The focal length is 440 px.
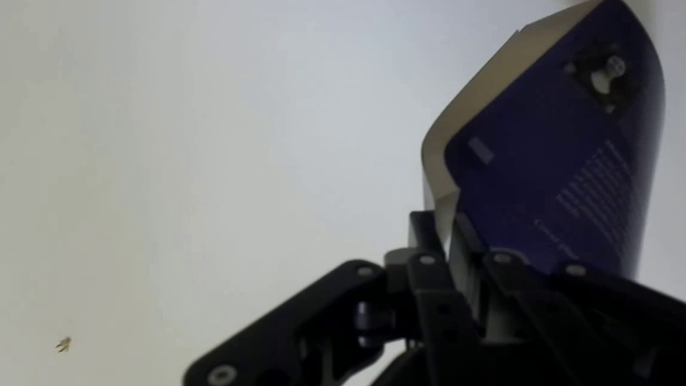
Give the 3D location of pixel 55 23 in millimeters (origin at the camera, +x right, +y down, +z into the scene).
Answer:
(-470, -277, 732)

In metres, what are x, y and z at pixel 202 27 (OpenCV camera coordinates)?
(-0.192, -0.226, 0.606)

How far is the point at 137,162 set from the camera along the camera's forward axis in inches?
27.61

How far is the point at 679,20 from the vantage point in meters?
0.372

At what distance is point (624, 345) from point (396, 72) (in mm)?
436

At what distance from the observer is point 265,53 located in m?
0.571

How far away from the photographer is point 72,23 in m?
0.716

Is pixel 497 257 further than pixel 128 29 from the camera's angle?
No

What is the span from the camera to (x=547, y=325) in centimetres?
8.9

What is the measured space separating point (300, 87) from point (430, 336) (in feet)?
1.658

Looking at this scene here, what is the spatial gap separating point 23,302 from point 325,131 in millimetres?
741

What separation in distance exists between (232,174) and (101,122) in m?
0.267

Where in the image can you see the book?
(545, 147)

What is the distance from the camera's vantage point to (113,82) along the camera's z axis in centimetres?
69.8

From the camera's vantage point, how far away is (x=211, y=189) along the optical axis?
647 mm

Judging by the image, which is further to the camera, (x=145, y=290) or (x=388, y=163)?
(x=145, y=290)

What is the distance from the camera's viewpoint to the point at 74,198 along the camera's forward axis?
77.4 centimetres
